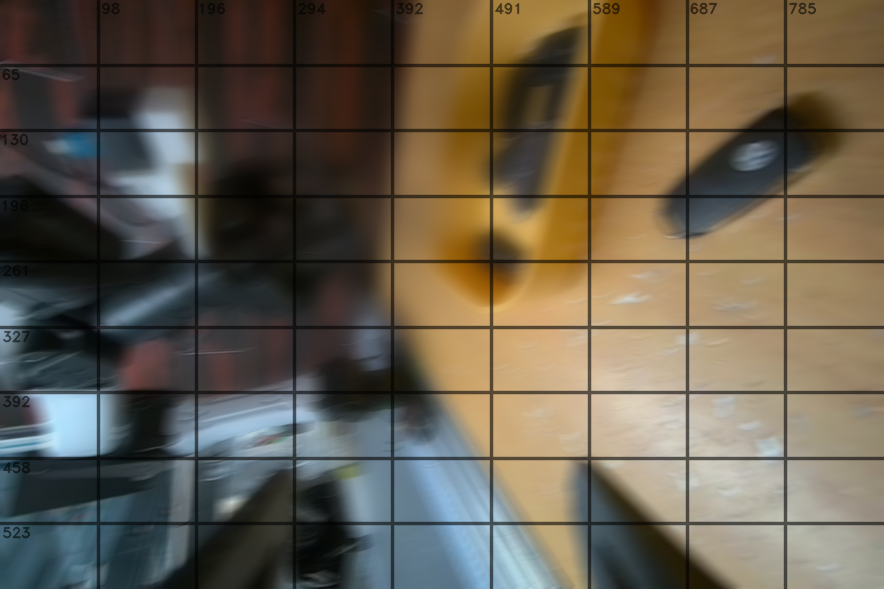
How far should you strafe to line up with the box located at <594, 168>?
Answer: It's 12.0cm to the right.
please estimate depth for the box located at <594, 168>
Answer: Around 24.1cm.
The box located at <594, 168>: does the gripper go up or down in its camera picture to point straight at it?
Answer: I'd say up.
